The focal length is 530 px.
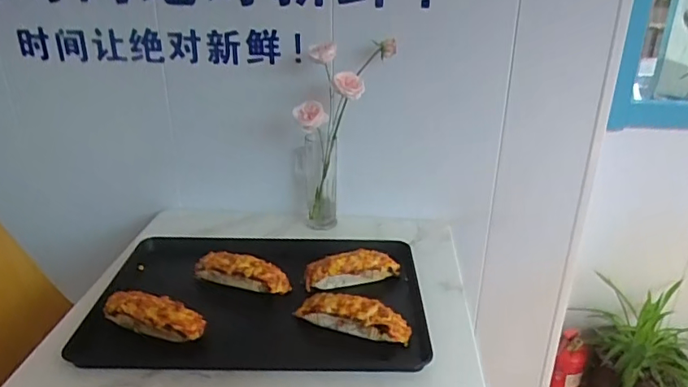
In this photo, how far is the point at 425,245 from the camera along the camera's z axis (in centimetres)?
123.8

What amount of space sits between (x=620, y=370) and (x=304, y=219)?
0.96 meters

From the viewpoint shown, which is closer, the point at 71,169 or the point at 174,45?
the point at 174,45

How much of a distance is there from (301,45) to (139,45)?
0.39 m

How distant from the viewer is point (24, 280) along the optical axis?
1092mm

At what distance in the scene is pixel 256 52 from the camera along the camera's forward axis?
1.28 m

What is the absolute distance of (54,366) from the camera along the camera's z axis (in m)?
0.82

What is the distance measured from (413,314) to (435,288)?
0.28m

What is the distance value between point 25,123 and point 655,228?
173.4 centimetres

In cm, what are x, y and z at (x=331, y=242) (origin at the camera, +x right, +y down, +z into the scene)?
(-2.9, 11.2, 121.0)

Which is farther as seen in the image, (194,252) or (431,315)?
(431,315)

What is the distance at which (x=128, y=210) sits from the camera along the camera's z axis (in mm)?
1523

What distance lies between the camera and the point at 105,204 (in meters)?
1.52

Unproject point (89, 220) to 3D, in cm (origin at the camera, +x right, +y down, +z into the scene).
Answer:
(-74.1, 7.9, 154.2)

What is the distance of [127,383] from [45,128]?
2.834 ft

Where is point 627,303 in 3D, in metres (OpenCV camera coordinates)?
(0.836, 0.325, 1.564)

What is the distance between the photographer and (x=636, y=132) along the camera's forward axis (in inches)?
52.67

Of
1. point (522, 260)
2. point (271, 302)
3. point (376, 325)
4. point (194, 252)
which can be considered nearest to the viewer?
point (376, 325)

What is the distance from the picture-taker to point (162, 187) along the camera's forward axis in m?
1.45

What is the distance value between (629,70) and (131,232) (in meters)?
1.34

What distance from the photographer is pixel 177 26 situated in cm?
125.4

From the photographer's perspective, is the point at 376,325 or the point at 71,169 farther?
the point at 71,169

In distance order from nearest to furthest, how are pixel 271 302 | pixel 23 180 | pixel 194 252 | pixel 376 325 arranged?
1. pixel 376 325
2. pixel 271 302
3. pixel 194 252
4. pixel 23 180
